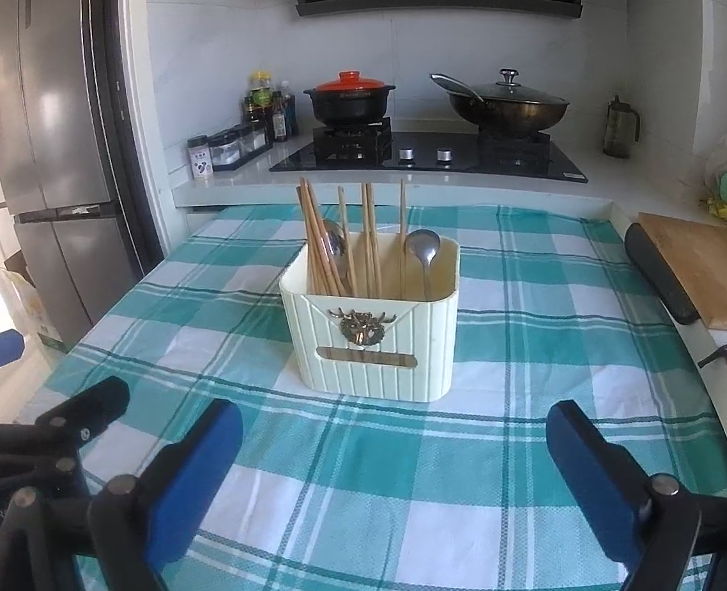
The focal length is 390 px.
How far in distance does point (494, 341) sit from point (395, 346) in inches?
6.26

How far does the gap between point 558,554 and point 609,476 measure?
240mm

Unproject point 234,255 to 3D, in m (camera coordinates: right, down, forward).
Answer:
(-0.235, -0.071, 0.682)

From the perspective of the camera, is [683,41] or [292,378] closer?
[292,378]

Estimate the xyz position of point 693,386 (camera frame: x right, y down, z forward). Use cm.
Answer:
(38.2, 10.9, 32.9)

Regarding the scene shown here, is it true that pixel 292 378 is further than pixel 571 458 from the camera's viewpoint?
Yes

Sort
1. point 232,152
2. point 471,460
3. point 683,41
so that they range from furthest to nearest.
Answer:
point 232,152, point 683,41, point 471,460

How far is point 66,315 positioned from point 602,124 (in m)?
2.169

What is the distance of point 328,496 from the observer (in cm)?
30.4

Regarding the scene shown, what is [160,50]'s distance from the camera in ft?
2.412

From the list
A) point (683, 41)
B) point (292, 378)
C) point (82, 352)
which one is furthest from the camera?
point (683, 41)

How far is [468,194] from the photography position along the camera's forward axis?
74.3 centimetres

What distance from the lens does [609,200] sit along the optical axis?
66.4 cm

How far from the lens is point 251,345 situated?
47.8cm

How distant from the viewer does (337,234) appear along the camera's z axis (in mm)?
432

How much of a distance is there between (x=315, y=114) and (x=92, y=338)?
79.5 centimetres

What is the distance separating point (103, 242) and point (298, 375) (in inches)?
37.17

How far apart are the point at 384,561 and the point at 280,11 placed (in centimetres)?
148.0

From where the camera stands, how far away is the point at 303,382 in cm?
41.4

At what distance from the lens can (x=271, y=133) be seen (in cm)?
120.0

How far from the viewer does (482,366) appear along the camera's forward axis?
41.5 centimetres

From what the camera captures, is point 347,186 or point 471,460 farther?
point 347,186

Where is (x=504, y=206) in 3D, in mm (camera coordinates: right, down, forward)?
(280, -179, 737)
